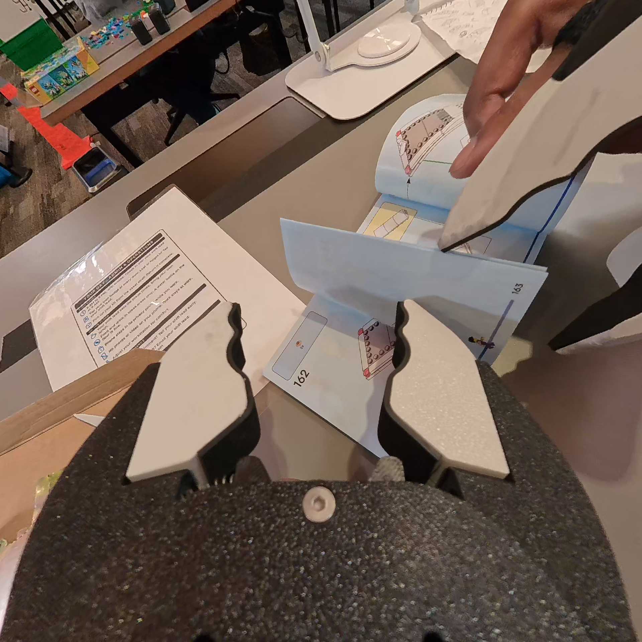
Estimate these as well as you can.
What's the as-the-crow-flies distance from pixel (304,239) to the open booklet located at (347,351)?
8.4 centimeters.
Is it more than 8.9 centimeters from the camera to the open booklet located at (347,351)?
Yes.
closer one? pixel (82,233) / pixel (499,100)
Pixel (499,100).
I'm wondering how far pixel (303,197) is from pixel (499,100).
18.2 centimeters.
